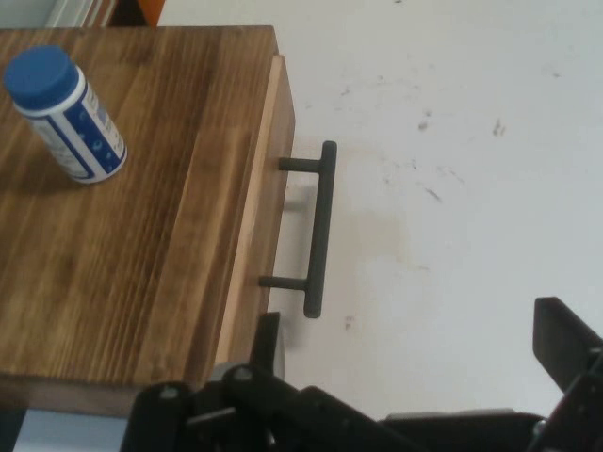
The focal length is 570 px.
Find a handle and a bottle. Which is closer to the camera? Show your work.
Handle: pixel (318, 229), depth ≈ 51.7 cm
Bottle: pixel (63, 115), depth ≈ 40.9 cm
Depths: 40.9 < 51.7
Closer: bottle
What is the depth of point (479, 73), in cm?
68.0
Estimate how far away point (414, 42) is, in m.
0.718
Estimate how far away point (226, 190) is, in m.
0.464
